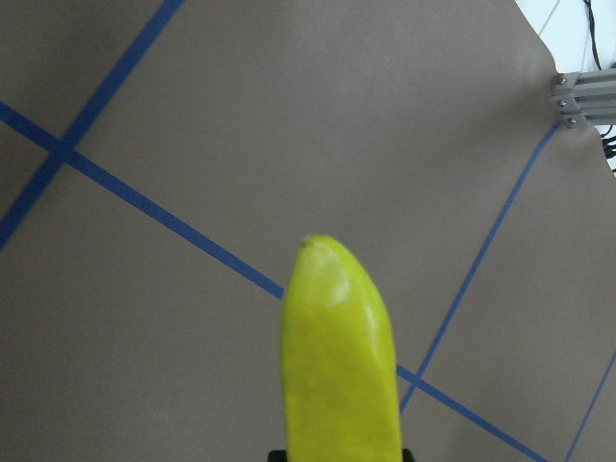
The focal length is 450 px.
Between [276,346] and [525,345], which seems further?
[525,345]

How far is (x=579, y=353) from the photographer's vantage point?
606 mm

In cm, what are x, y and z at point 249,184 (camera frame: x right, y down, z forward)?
(-4.6, -3.8, 35.3)

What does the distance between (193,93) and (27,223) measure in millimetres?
141

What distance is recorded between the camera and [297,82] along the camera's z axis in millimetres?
363

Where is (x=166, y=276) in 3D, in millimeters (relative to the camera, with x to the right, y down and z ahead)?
(-104, 32, 330)

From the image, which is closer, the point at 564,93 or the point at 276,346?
the point at 276,346

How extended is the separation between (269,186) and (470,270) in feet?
0.83

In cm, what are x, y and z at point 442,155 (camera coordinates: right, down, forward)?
(13.4, -7.8, 44.7)

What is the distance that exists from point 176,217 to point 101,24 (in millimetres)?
136

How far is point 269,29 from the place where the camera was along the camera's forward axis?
0.35 m

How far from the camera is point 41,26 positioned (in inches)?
10.88

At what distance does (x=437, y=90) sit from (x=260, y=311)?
270mm

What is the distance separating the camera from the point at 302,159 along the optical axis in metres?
0.37

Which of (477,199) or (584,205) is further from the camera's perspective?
(584,205)

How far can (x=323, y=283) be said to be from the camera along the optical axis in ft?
0.49

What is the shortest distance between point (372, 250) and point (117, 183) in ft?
0.75

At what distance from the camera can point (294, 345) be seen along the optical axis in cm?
14.9

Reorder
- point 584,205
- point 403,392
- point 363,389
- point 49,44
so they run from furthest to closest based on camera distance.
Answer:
point 584,205
point 403,392
point 49,44
point 363,389

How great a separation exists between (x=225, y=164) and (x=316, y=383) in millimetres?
232

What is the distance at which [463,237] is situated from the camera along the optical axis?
47.4cm

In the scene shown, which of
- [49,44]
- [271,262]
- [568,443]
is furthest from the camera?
[568,443]

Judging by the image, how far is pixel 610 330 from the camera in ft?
2.09
